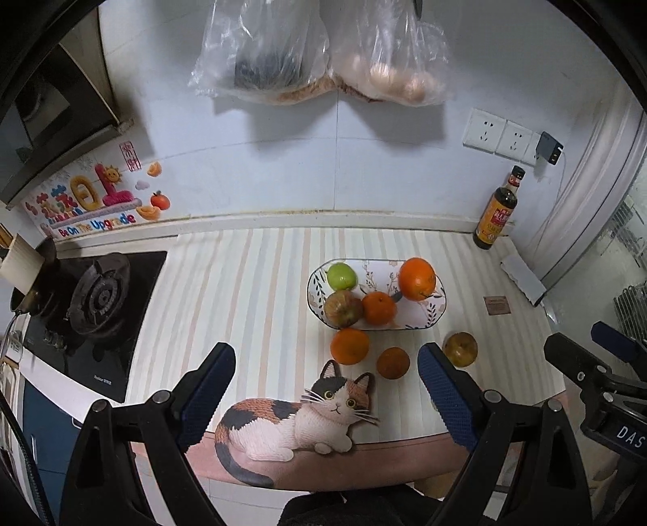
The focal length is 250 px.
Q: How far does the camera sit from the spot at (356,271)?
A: 50.9 cm
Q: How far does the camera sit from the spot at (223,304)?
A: 47.5 cm
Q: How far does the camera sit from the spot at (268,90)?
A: 25.8 cm
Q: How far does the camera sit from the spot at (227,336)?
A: 43.6 cm
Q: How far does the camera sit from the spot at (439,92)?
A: 25.6 cm
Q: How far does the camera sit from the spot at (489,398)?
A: 6.5 cm
